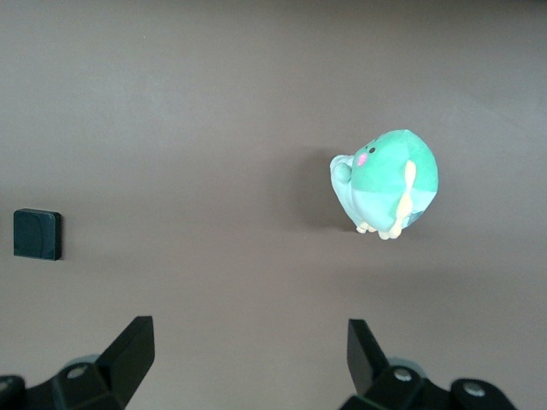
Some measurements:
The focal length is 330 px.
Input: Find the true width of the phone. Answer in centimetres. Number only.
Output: 7.8
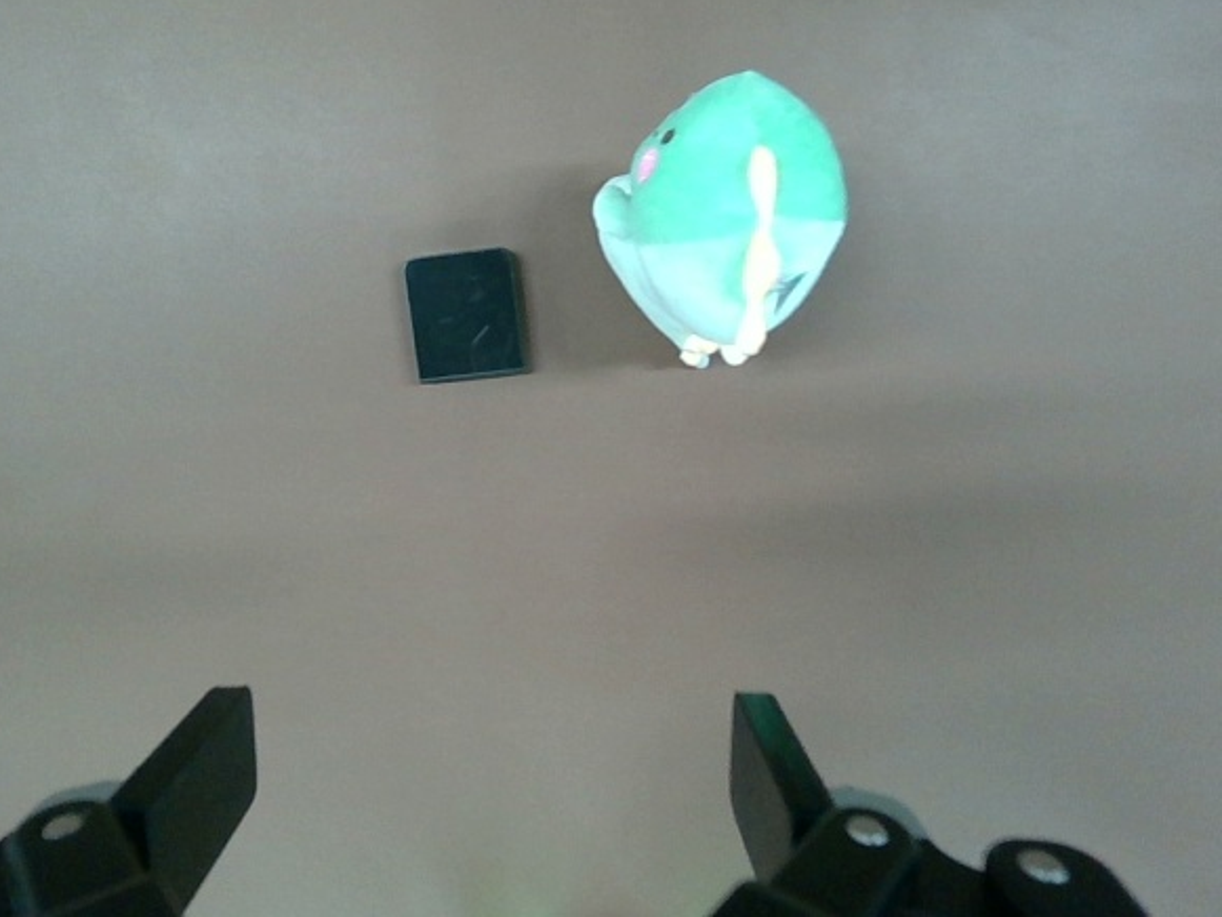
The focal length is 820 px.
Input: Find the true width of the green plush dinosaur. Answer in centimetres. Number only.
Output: 10.8
